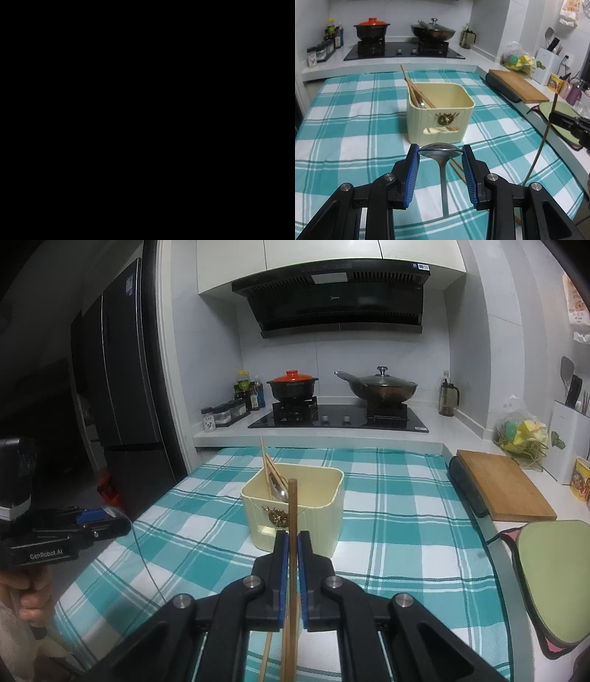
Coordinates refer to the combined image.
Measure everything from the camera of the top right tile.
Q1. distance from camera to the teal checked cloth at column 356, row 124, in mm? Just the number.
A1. 400

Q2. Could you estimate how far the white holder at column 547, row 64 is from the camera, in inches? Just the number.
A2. 30.0

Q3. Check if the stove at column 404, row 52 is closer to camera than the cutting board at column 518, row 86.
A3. no

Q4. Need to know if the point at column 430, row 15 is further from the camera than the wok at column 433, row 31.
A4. yes

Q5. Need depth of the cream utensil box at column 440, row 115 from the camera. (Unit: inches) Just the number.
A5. 13.2

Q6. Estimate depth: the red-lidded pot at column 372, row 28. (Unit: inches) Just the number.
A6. 27.3

